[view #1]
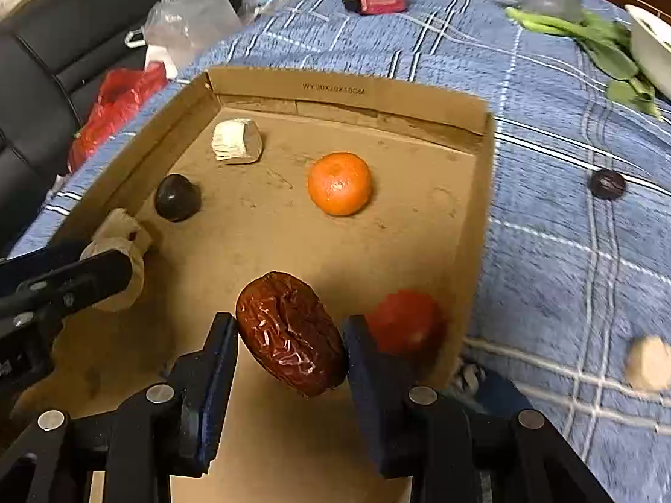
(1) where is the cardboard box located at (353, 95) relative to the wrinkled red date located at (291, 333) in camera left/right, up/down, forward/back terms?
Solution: 0.041m to the right / 0.115m up / 0.111m forward.
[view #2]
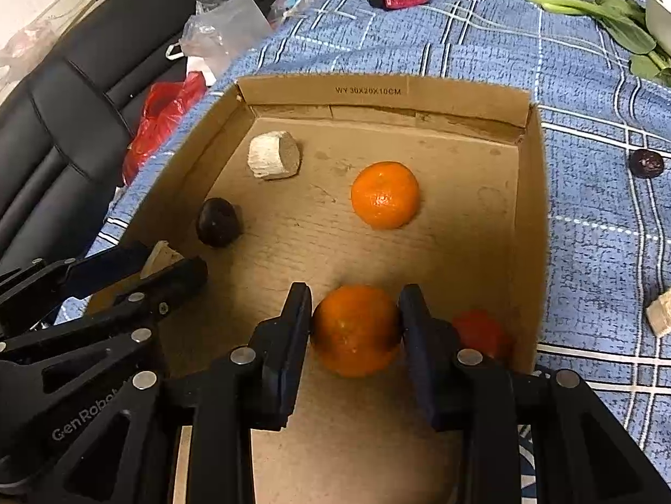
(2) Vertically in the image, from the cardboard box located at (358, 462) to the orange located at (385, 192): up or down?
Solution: Up.
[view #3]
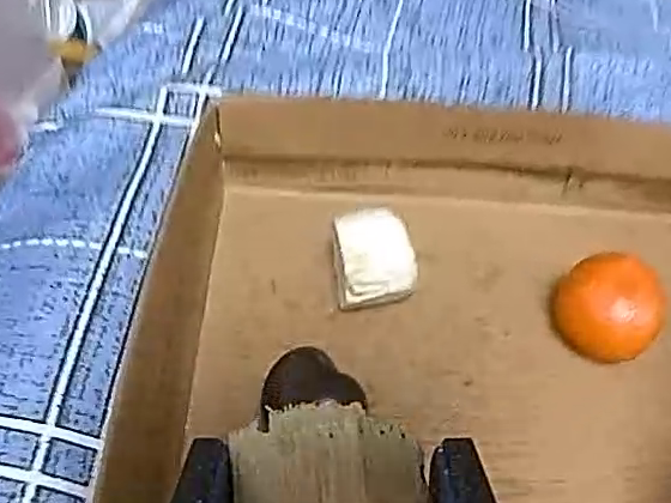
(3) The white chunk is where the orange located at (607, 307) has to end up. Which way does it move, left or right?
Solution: Left.
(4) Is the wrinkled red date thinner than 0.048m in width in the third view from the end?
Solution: Yes.
